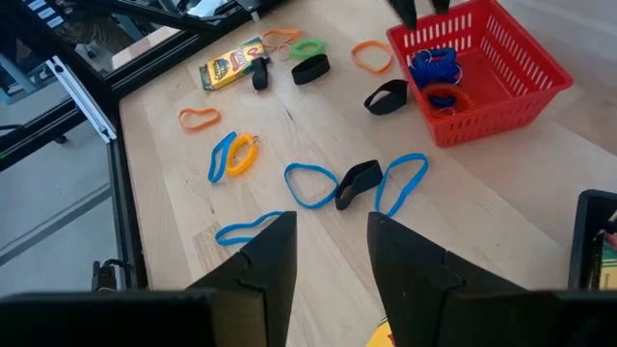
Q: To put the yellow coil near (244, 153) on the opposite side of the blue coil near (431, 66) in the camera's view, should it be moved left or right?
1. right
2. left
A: 1
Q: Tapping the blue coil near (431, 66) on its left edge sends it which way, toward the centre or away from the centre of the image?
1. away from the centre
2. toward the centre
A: 1
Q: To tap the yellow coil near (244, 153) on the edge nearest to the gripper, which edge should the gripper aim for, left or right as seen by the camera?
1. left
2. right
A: 2
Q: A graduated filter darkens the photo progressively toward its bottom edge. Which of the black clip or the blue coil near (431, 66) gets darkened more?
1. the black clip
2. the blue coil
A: 1
